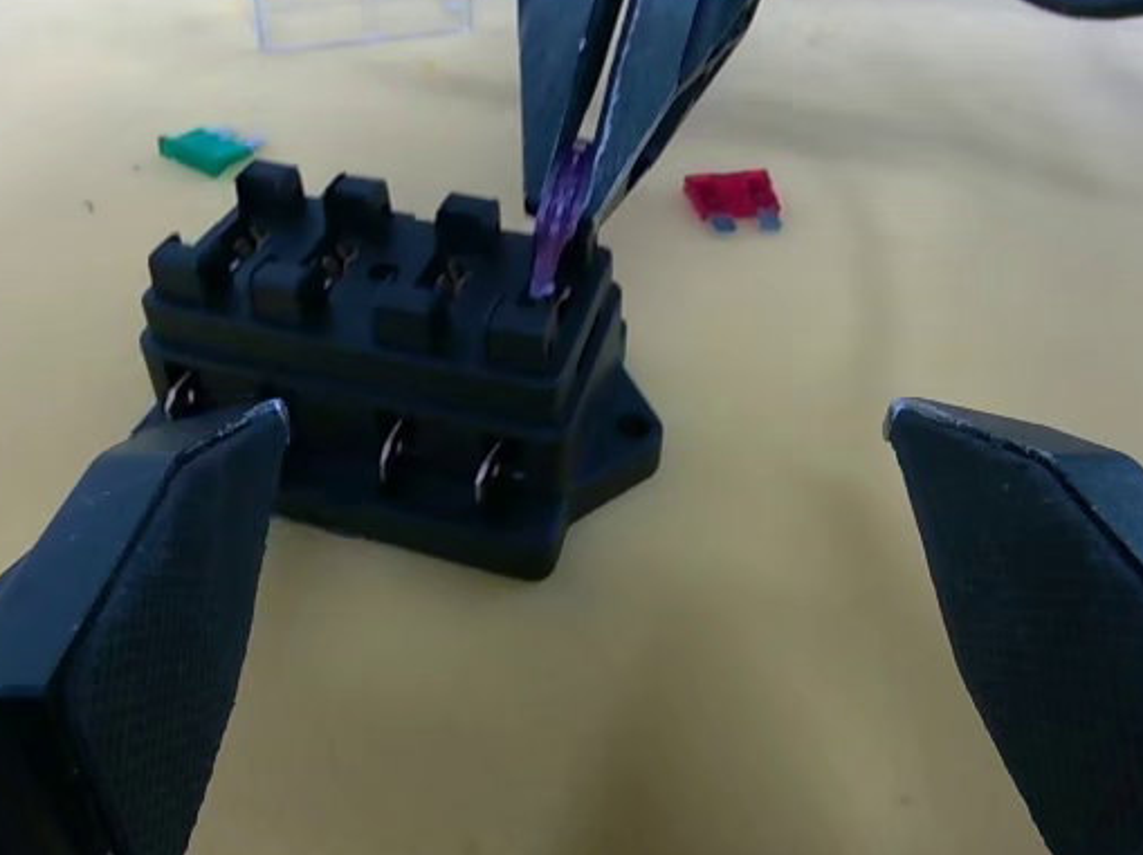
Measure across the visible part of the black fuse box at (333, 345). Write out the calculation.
True span ≈ 8.3 cm
Opposite edges: (145, 297), (658, 428)
Span in the image = √((658 - 145)² + (428 - 297)²) = 529 px
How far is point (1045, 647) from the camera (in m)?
0.072
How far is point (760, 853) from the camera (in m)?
0.099
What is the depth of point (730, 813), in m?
0.103
